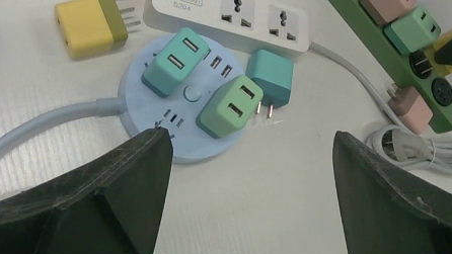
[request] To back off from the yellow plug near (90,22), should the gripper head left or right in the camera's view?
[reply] Right.
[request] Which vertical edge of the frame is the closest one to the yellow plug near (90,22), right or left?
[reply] Left.
